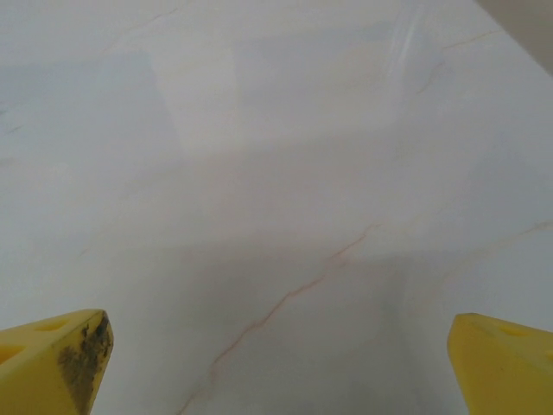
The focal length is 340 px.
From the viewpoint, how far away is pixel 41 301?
16.3 centimetres

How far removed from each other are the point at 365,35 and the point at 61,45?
0.829 ft

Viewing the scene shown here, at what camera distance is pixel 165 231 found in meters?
0.183

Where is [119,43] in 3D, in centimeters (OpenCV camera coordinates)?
(-12.9, -13.6, 28.0)

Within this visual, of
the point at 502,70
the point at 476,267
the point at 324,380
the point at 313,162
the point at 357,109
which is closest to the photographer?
the point at 324,380

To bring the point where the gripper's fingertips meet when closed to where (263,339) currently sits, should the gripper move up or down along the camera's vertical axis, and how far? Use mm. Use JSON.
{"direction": "down", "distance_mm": 24}

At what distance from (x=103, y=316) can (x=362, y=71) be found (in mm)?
236

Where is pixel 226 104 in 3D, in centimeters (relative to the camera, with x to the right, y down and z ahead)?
(-3.3, -7.2, 23.5)

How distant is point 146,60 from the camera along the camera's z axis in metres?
0.267

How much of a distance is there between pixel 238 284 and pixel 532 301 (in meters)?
0.138

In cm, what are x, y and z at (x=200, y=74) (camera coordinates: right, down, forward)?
(-5.5, -9.9, 25.3)

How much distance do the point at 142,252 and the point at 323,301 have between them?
9.6 cm

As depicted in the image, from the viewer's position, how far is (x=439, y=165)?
0.661 ft

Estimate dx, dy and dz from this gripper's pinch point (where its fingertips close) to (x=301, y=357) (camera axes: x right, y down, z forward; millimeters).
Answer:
(10, 30, 50)

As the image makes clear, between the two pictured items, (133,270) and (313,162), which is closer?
(133,270)

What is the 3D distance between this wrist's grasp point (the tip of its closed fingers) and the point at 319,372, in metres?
0.061

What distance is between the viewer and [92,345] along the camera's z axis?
8.7 centimetres

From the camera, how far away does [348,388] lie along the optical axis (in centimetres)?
13.8

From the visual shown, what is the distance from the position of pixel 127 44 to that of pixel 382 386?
0.302 metres

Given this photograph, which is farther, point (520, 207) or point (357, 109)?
point (357, 109)

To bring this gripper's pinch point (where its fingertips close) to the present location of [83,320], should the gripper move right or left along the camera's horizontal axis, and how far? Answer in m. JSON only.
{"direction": "left", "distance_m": 0.049}

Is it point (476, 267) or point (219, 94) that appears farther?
point (219, 94)

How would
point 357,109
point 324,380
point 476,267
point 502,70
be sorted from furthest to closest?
1. point 502,70
2. point 357,109
3. point 476,267
4. point 324,380

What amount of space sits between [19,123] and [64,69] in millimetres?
60

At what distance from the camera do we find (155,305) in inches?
6.28

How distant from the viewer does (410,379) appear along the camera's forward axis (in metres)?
0.139

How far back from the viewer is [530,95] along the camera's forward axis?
0.235 metres
